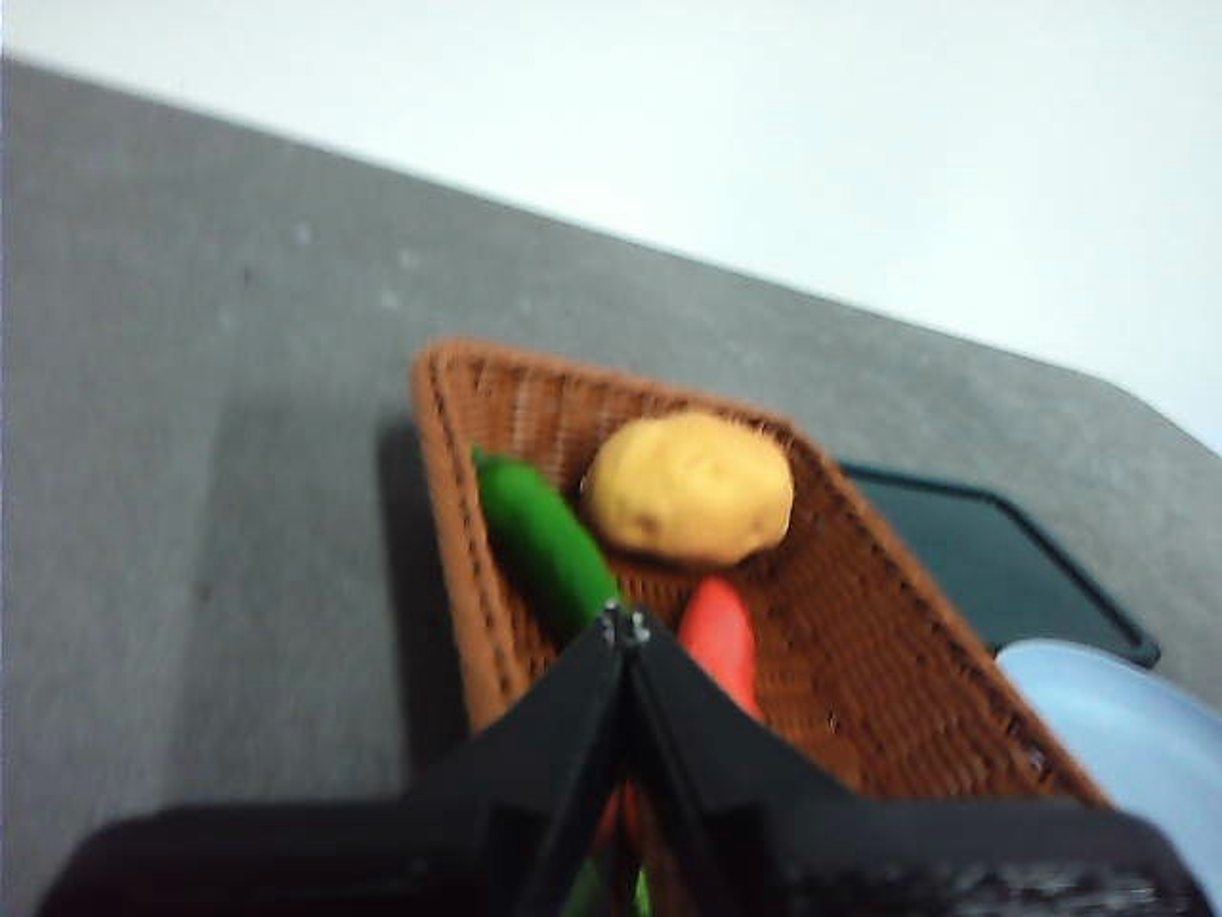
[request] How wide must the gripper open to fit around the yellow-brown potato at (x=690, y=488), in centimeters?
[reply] Approximately 8.5 cm.
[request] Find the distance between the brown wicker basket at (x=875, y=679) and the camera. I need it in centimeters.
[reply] Approximately 32.3 cm.
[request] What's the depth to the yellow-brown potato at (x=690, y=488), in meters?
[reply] Approximately 0.328 m.
